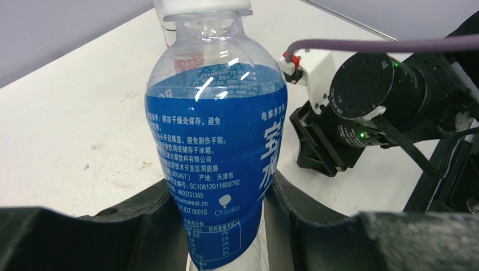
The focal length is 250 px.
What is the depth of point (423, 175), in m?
0.40
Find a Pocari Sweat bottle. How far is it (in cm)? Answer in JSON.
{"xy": [217, 95], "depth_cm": 7.3}
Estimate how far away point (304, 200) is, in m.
0.09
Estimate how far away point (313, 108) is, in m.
0.28
